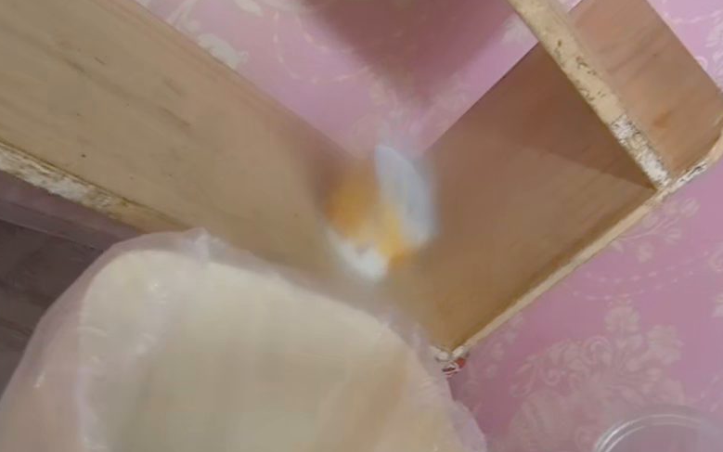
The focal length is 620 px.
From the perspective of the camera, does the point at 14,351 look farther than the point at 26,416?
Yes

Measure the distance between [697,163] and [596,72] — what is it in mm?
128

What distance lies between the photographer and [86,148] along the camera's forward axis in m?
0.354

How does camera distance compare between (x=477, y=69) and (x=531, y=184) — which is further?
(x=477, y=69)

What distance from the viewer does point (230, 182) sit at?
0.432 m

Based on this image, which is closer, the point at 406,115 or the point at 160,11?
the point at 160,11

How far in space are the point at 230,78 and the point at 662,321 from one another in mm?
594

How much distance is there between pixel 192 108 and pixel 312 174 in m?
0.107

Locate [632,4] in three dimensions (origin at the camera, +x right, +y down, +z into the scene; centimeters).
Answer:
(22.0, -16.3, 51.4)

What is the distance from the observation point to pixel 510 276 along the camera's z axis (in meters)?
0.498

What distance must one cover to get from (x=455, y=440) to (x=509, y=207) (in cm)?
24.5

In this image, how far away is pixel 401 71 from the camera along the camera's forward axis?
627mm

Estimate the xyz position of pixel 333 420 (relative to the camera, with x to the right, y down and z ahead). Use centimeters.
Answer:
(-1.6, 11.2, 37.3)

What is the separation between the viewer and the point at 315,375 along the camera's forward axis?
0.356 meters

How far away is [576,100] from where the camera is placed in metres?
0.518

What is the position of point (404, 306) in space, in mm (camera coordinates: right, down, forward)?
(36, 63, 501)

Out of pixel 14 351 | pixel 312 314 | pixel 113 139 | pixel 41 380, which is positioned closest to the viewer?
pixel 41 380

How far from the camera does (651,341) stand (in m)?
0.776

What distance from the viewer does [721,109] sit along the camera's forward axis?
1.394 feet

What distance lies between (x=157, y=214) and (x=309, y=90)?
27.9 centimetres

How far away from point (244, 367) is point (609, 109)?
0.252 m

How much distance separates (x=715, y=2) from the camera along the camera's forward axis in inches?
26.45

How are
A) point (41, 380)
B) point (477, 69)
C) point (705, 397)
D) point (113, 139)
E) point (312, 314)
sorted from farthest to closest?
1. point (705, 397)
2. point (477, 69)
3. point (113, 139)
4. point (312, 314)
5. point (41, 380)
